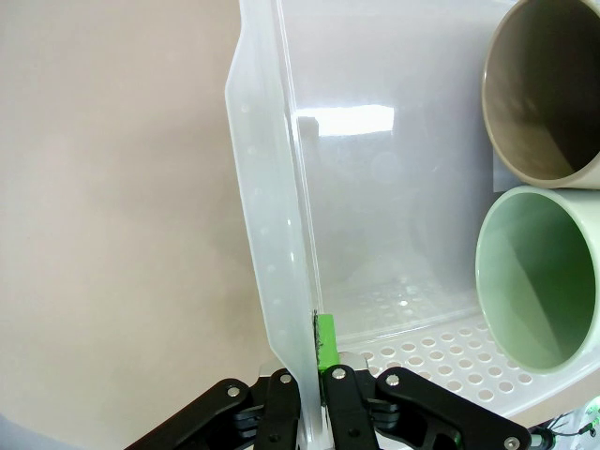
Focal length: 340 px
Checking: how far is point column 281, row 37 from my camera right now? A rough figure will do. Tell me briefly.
0.16 meters.
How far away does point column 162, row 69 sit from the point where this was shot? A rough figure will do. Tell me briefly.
About 0.16 meters from the camera.
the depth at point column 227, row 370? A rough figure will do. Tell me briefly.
0.21 meters.
